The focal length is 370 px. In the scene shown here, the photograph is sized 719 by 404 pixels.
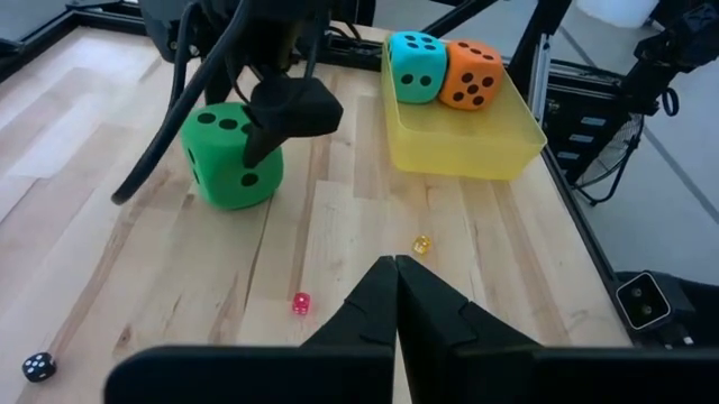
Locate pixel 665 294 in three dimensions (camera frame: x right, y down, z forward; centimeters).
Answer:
(27.0, 7.9, 32.1)

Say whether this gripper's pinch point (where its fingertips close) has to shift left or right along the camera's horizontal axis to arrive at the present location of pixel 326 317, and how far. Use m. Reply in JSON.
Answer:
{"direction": "left", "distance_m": 0.042}

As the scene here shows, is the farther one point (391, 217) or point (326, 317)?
point (391, 217)

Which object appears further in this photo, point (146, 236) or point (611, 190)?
point (611, 190)

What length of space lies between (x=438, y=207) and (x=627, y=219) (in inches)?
73.97

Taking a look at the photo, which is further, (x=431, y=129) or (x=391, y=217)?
(x=431, y=129)

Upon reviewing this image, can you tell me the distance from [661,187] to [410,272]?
258.5 centimetres

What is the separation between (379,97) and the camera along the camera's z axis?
569mm

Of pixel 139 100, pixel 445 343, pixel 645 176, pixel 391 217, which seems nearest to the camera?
pixel 445 343

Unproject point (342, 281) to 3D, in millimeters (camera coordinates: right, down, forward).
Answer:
(-19, 71, 342)

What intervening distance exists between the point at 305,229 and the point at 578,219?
1.103ft

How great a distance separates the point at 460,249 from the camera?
389 millimetres

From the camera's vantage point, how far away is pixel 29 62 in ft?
1.59

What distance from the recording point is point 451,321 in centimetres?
6.6

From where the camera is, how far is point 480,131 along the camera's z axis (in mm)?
543

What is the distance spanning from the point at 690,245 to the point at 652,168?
591mm

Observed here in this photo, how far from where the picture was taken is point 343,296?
0.33 m

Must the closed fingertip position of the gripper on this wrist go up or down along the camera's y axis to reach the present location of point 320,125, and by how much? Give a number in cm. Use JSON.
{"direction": "up", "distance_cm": 8.0}

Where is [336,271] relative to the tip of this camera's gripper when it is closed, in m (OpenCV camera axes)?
(-0.035, 0.043, 0.237)

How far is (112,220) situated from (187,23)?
0.706 ft

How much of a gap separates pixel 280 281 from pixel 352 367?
310 millimetres

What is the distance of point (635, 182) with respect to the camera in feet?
6.71

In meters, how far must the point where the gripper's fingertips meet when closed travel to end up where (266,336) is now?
0.22

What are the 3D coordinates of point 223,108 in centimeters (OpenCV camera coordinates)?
(-13.7, -9.5, 35.5)

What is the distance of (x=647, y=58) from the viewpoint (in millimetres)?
629

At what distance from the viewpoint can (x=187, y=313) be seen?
298 mm

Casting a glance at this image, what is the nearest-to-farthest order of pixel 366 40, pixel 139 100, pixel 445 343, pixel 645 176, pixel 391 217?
1. pixel 445 343
2. pixel 391 217
3. pixel 139 100
4. pixel 366 40
5. pixel 645 176
